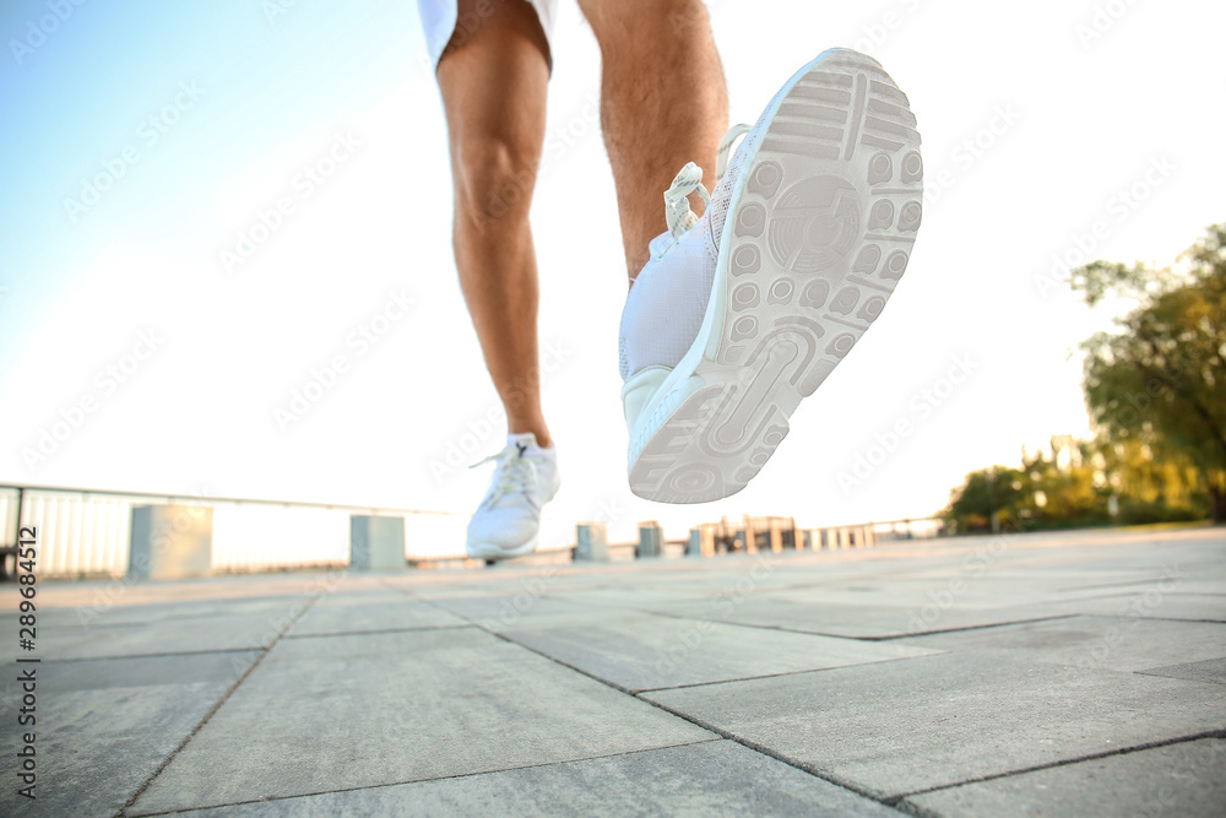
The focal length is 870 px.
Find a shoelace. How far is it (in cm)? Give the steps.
Location: (694, 184)
Edge pixels: (660, 254), (738, 125)
Span in the image = √((738 - 660)² + (254 - 125)²) = 151 px
True span ≈ 9.3 cm
Depth = focal length · true span / span in the image = 870 · 9.3 / 151 = 53.6 cm
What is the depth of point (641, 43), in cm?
59.8
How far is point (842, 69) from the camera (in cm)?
44.9
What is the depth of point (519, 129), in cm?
78.7
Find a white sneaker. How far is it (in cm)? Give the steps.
Location: (769, 277)
Edge pixels: (647, 498), (883, 71)
Span in the image = √((883 - 647)² + (498 - 71)²) = 488 px
True span ≈ 27.5 cm
Depth = focal length · true span / span in the image = 870 · 27.5 / 488 = 49.0 cm
